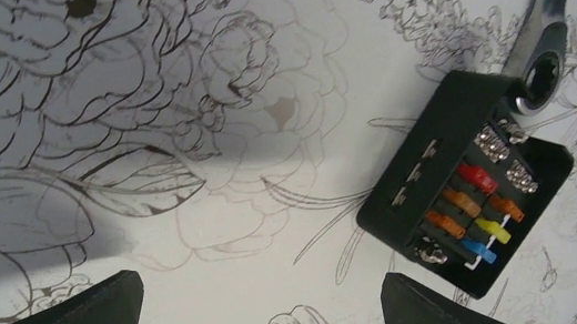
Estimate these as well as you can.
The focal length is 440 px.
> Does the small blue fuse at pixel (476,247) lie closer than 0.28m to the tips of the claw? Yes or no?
Yes
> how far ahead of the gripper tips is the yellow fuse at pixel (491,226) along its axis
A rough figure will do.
0.06m from the fingertips.
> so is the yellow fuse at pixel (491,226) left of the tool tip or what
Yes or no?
No
